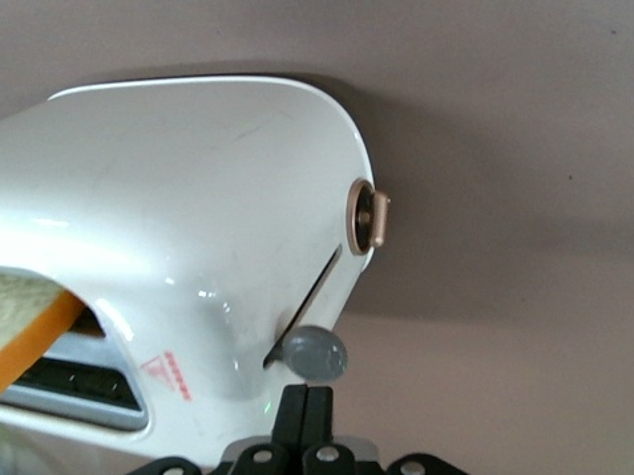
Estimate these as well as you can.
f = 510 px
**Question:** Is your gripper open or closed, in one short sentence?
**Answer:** I can't tell for sure, because only part of the black gripper shows at the bottom edge.

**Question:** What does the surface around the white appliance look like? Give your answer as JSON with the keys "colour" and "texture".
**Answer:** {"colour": "greyish beige", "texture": "plain and mostly smooth"}

**Question:** Checking: how far is the tan dial seen at (366, 216) from my camera right now?
**Answer:** 26.5 centimetres.

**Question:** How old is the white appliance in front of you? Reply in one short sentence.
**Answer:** The photo can't tell me how old it is.

